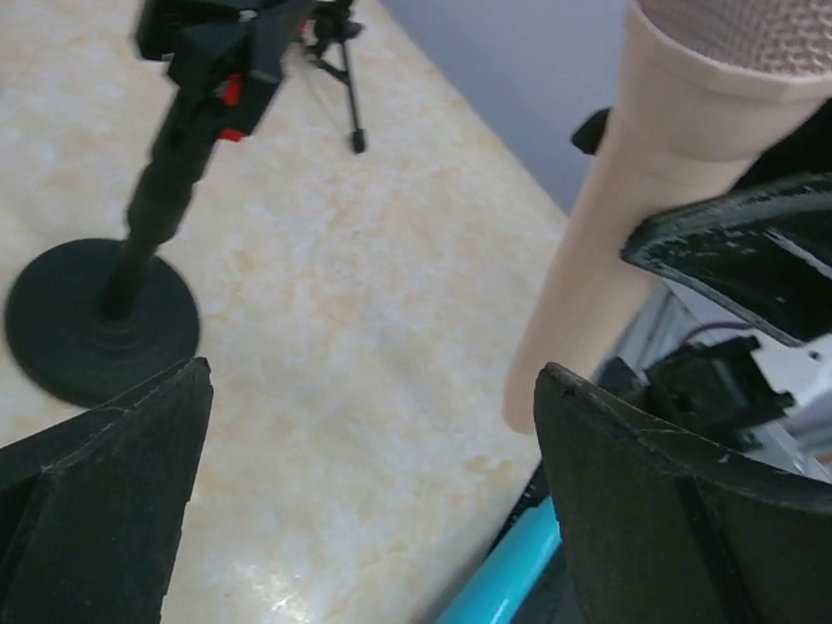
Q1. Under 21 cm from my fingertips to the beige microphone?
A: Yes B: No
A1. A: Yes

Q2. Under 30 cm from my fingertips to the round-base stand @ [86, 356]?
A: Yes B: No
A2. A: Yes

